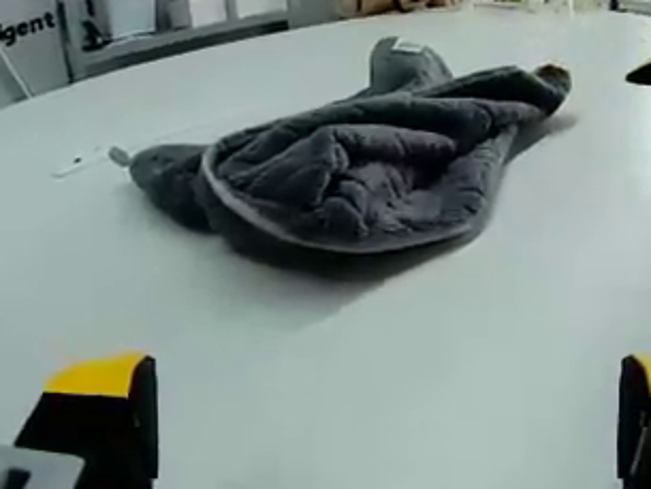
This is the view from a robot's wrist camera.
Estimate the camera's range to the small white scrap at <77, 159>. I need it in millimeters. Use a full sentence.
Looking through the camera, the small white scrap at <77, 159> is about 445 mm away.
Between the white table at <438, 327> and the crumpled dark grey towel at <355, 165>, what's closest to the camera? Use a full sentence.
In the comparison between the white table at <438, 327> and the crumpled dark grey towel at <355, 165>, the closer to the camera is the white table.
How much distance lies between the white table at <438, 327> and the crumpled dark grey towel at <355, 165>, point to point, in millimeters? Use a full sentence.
The Euclidean distance from the white table at <438, 327> to the crumpled dark grey towel at <355, 165> measures 99 mm.
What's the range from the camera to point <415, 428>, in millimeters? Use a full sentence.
Relative to the camera, point <415, 428> sits at a depth of 161 mm.
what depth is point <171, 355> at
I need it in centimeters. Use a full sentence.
From where the picture was taken, point <171, 355> is about 20.7 cm away.
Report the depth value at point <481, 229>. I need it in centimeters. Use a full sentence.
From the viewpoint of this photo, point <481, 229> is 26.5 cm away.
